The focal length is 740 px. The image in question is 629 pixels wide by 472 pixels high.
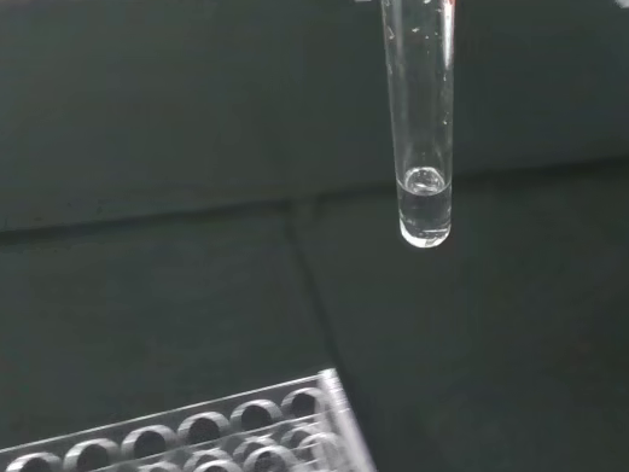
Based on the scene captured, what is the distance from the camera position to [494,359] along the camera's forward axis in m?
0.453

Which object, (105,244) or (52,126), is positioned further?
(52,126)

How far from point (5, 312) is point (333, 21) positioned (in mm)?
442

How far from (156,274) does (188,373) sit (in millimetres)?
83

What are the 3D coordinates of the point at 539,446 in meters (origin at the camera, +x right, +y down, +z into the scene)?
(0.126, 0.118, 0.412)

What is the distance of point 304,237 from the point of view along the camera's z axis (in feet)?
1.712

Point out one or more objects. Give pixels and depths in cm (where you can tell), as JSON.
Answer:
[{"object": "slim glass tube", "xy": [418, 105]}, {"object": "rack", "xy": [193, 454], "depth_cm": 36.0}]

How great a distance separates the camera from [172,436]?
0.351 m

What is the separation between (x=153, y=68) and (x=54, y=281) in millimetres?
259

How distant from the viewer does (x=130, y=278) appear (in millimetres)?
486

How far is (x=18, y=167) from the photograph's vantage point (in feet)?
1.831

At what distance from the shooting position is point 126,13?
73.1 cm

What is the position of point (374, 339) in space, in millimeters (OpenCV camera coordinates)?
(38, 65, 459)

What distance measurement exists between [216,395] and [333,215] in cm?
17.1

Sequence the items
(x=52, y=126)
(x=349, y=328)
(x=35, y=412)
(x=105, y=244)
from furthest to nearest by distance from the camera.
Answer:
(x=52, y=126) > (x=105, y=244) > (x=349, y=328) > (x=35, y=412)

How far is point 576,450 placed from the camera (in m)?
0.410

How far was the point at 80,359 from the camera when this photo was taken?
0.439 meters
